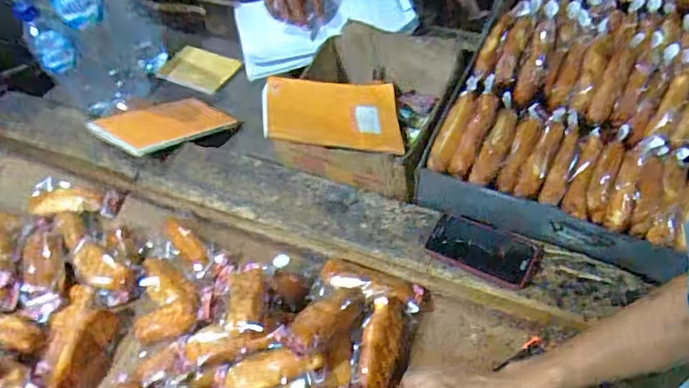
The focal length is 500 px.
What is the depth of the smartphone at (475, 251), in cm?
68.2
